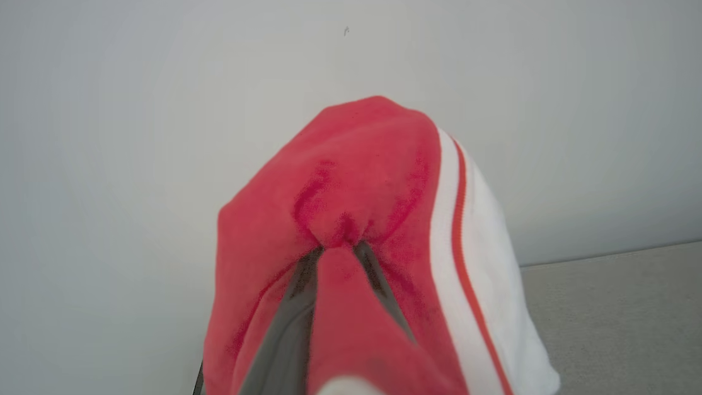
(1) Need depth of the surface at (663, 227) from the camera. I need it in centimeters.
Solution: around 52.0 centimeters
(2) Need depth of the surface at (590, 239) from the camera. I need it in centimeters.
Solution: around 54.4 centimeters
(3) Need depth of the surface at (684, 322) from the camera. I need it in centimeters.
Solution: around 34.7 centimeters
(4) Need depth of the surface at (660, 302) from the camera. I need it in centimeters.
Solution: around 37.0 centimeters
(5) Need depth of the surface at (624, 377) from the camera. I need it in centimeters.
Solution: around 32.4 centimeters
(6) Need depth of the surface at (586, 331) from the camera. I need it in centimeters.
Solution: around 36.5 centimeters
